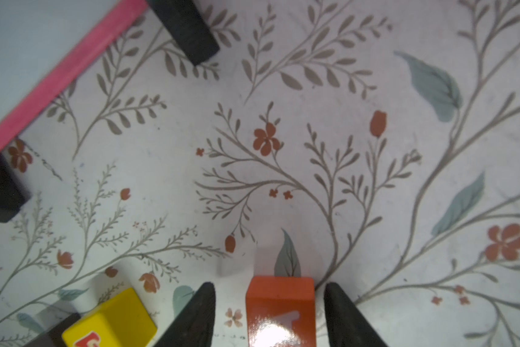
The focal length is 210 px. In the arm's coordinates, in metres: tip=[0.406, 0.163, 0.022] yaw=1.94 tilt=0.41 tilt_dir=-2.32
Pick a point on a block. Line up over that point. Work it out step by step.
Block: at (280, 316)
Where the gripper would land: (270, 297)
Error right in the picture ≈ 0.006 m
Error up in the picture ≈ -0.001 m
Picture right, in the arm's axes = (cos(yaw), sin(yaw)) = (cos(1.94), sin(1.94)) = (-0.361, 0.933)
Picture up, in the arm's axes = (-sin(yaw), cos(yaw)) = (-0.933, -0.361)
Move = error right × picture right + error up × picture up = 0.006 × (-0.361, 0.933) + (-0.001) × (-0.933, -0.361) = (-0.001, 0.006) m
Goal = tip + move = (0.406, 0.163) + (-0.001, 0.006) = (0.405, 0.169) m
Distance to move = √((-0.001)² + 0.006²) = 0.006 m
Lined up already (within 0.02 m)? 0.006 < 0.02, so yes
